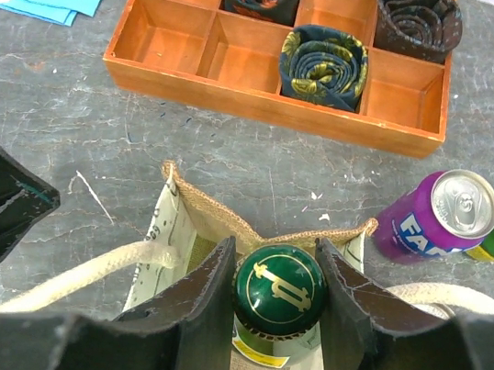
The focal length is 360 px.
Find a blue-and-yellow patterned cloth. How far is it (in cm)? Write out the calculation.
Location: (323, 61)
Opposite edges: (281, 56), (367, 76)
Size in the image = √((367 − 281)² + (76 − 56)²) = 88 px
Actual size ≈ 8.7 cm
Distance = focal length × actual size ÷ size in the image = 360 × 8.7 ÷ 88 = 35.6 cm
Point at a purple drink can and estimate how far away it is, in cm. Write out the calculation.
Location: (448, 215)
Opposite edges: (425, 178), (444, 254)
Size in the image = √((444 − 425)² + (254 − 178)²) = 78 px
Actual size ≈ 6.1 cm
Distance = focal length × actual size ÷ size in the image = 360 × 6.1 ÷ 78 = 28.2 cm
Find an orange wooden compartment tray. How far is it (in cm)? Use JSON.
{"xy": [181, 50], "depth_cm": 40.4}
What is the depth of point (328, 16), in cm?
43.8
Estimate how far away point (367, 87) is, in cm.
38.6
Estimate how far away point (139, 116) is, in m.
0.38
